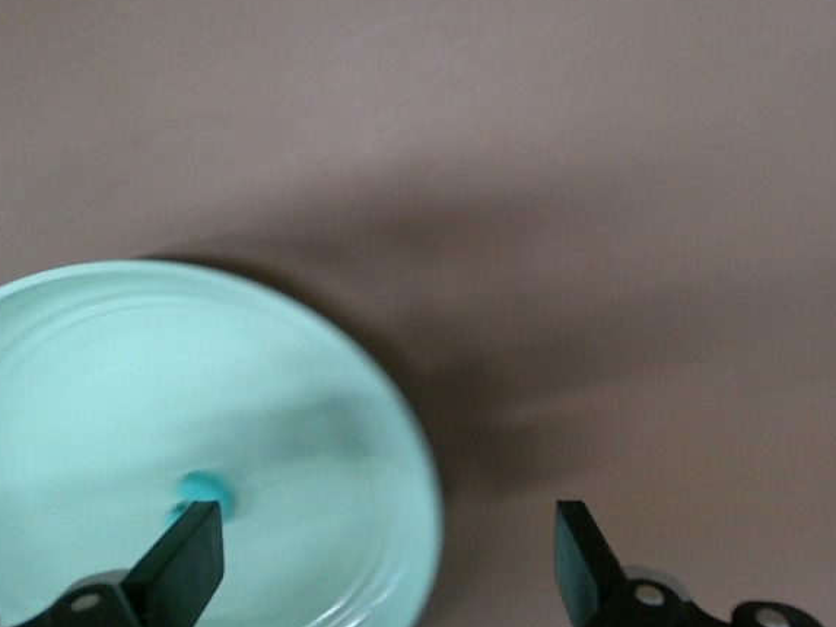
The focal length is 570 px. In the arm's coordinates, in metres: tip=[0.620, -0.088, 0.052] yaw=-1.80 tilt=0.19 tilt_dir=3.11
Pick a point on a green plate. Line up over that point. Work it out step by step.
Green plate: pixel (130, 365)
Spot straight below the gripper: (392, 444)
Gap right in the image ≈ -0.094 m
Gap up in the image ≈ 0.028 m
Image right, in the arm's axes = (cos(yaw), sin(yaw)) = (cos(-1.80), sin(-1.80)) = (-0.227, -0.974)
Image up, in the arm's axes = (-sin(yaw), cos(yaw)) = (0.974, -0.227)
Move = gap right * image right + gap up * image up = -0.094 * (-0.227, -0.974) + 0.028 * (0.974, -0.227) = (0.049, 0.085) m
Target = tip + move = (0.620, -0.088) + (0.049, 0.085) = (0.669, -0.003) m
Distance to move = sqrt(0.049^2 + 0.085^2) = 0.098 m
Lined up before moving (within 0.02 m)? 0.098 >= 0.02, so no
